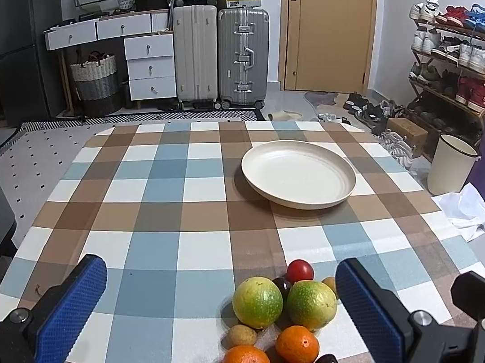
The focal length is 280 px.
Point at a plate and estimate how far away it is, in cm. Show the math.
Location: (293, 173)
Opposite edges: (241, 160), (353, 188)
Size in the image = sqrt((353 - 241)**2 + (188 - 160)**2) = 115 px
True size ~ 19.6 cm
Distance from the camera = focal length * true size / size in the image = 280 * 19.6 / 115 = 47.7 cm
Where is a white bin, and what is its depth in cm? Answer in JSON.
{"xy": [455, 157], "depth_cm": 94.2}
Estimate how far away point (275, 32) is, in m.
2.093
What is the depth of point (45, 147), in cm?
153.4
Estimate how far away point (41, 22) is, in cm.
151.5
